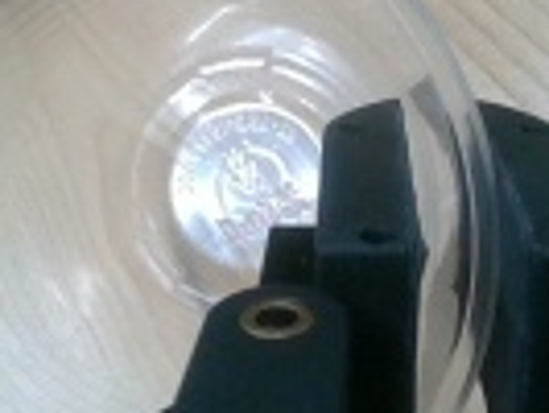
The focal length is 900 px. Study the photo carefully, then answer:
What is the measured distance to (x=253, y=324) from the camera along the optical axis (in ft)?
0.24

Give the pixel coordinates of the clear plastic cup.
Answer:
(92, 163)

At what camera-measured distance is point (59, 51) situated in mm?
148

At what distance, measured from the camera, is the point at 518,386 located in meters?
0.08

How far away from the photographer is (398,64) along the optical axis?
0.432 feet

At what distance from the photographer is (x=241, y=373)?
2.67 inches
